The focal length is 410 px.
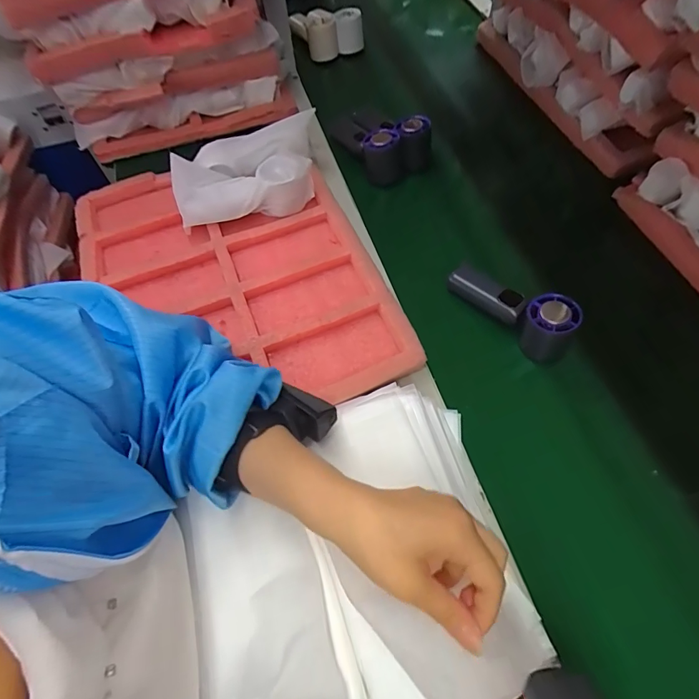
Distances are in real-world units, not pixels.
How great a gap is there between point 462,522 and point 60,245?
847 millimetres

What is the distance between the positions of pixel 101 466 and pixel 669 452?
73.1 centimetres

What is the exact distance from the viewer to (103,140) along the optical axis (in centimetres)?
65.3

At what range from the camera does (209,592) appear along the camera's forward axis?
354 millimetres

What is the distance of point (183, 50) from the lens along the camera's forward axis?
0.593 meters

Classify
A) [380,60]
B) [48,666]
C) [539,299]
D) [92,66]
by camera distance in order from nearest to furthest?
[48,666] < [539,299] < [92,66] < [380,60]

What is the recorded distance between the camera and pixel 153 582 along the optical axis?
0.932ft

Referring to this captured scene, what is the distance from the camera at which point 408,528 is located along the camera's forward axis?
10.31 inches

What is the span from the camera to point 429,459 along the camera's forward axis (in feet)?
1.301

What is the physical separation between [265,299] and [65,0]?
43.6cm

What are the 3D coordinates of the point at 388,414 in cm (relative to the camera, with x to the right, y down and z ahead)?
(3.7, 6.2, 39.5)

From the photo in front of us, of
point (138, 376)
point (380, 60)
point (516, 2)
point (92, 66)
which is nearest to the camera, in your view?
point (138, 376)

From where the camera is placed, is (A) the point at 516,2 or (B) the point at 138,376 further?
(A) the point at 516,2

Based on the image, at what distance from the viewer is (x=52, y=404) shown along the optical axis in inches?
8.88

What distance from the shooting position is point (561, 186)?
711 mm

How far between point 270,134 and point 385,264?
340mm

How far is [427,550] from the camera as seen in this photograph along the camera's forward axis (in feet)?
0.842

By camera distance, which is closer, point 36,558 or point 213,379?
point 36,558

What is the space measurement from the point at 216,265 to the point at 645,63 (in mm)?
593

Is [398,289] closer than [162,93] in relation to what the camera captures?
No

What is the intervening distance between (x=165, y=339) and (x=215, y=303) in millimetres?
162

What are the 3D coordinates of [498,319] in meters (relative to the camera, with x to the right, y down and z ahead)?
(0.177, -0.036, 0.490)

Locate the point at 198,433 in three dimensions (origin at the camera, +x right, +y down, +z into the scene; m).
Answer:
(-0.113, 0.063, 0.309)
